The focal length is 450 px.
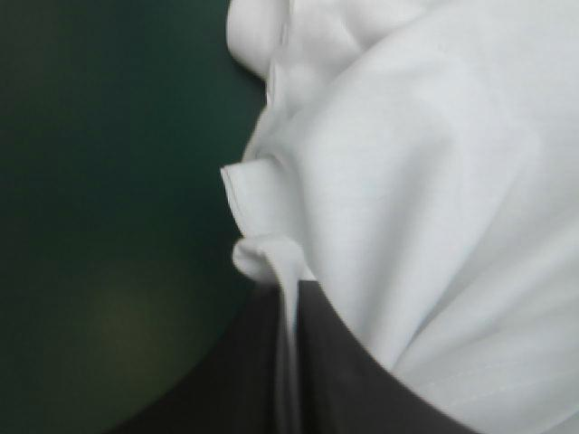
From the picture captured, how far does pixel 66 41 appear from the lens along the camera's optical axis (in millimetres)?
252

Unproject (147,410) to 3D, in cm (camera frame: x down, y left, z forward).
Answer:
(3.1, 2.0, 6.4)

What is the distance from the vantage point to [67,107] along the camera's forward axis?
0.828ft

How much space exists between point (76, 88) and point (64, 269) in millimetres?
102

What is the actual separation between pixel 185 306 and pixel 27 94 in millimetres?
148

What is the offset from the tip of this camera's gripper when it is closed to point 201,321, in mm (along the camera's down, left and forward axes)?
(40, 49, 132)

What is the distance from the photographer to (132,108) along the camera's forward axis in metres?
0.25

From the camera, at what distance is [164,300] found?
0.25 metres

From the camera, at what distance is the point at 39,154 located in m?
0.25

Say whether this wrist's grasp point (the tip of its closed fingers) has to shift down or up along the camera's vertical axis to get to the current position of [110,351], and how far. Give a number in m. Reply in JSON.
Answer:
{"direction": "down", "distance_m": 0.057}

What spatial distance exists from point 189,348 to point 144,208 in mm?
83

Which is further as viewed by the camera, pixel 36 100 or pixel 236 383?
pixel 36 100

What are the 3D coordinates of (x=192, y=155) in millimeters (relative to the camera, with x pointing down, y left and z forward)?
(-22, 52, 250)

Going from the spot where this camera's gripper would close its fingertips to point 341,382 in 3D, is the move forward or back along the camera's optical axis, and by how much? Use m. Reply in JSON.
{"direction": "back", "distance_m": 0.048}

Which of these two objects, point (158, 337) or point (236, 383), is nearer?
point (236, 383)

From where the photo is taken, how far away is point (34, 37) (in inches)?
9.94

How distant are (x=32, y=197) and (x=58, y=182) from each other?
0.056ft

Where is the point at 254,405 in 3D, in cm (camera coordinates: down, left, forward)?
(3.1, 0.5, 6.5)

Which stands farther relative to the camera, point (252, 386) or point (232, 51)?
point (232, 51)

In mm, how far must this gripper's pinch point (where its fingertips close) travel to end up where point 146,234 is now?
155

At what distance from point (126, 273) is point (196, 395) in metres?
0.20

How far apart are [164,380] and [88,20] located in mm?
206

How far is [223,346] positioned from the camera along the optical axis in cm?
8.4

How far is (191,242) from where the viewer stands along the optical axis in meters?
0.25

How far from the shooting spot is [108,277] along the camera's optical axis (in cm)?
25.3
